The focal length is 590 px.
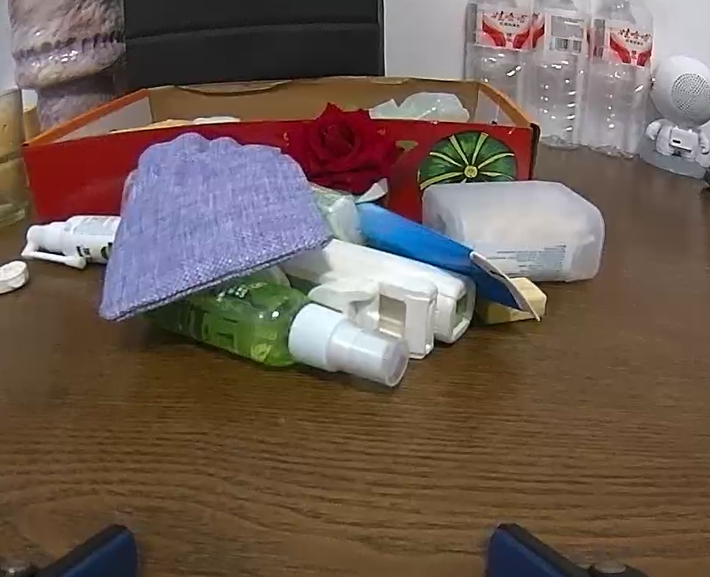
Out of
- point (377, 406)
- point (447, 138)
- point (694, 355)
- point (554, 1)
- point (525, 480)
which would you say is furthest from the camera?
point (554, 1)

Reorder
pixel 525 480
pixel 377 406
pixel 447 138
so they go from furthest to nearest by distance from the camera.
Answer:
pixel 447 138
pixel 377 406
pixel 525 480

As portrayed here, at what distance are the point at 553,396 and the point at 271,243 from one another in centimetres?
12.2

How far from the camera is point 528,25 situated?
0.54 m

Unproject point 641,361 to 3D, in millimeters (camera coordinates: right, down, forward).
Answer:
(128, 28, 240)

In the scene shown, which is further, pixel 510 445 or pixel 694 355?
pixel 694 355

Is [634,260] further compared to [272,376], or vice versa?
[634,260]

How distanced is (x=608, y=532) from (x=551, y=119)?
0.53 metres

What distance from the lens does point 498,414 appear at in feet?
0.68

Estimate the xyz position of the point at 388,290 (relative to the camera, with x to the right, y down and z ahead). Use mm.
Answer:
(13, 1, 230)

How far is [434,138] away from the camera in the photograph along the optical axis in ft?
1.07

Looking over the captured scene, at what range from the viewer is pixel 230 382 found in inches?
8.76

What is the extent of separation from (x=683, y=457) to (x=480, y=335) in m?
0.10

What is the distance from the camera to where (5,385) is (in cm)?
22.0

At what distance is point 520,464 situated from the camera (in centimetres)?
18.3

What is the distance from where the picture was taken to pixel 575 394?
217mm

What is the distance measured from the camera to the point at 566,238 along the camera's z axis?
0.932ft

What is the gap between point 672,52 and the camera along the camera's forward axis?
1.861 feet

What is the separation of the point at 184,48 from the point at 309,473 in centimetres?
48.0

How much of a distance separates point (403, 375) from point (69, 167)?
25.7 cm

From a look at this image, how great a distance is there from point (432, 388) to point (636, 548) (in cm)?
9.7

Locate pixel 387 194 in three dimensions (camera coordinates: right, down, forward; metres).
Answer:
(0.019, -0.055, 0.342)

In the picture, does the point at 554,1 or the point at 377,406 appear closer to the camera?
the point at 377,406
